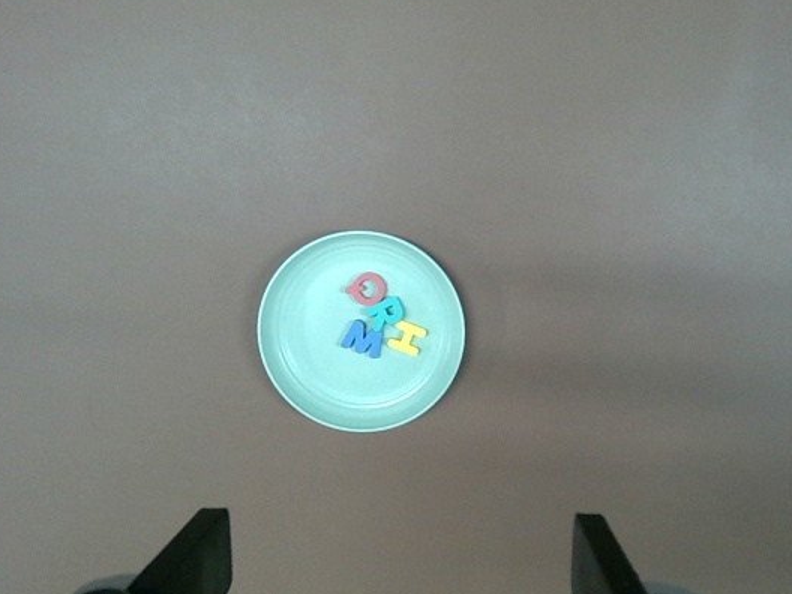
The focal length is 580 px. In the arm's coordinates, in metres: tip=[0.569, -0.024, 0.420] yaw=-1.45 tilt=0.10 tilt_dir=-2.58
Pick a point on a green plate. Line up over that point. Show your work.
Green plate: at (296, 365)
Going straight down, the gripper lands at: (411, 311)
Error right in the image ≈ -0.116 m
Error up in the image ≈ -0.050 m
Image right, in the arm's axes = (cos(yaw), sin(yaw)) = (cos(-1.45), sin(-1.45)) = (0.121, -0.993)
Image up, in the arm's axes = (-sin(yaw), cos(yaw)) = (0.993, 0.121)
Move = error right × image right + error up × image up = -0.116 × (0.121, -0.993) + (-0.050) × (0.993, 0.121) = (-0.064, 0.109) m
Goal = tip + move = (0.569, -0.024) + (-0.064, 0.109) = (0.505, 0.085) m
Distance to move = √((-0.064)² + 0.109²) = 0.126 m
Lined up already (within 0.02 m)? 0.126 ≥ 0.02, so no
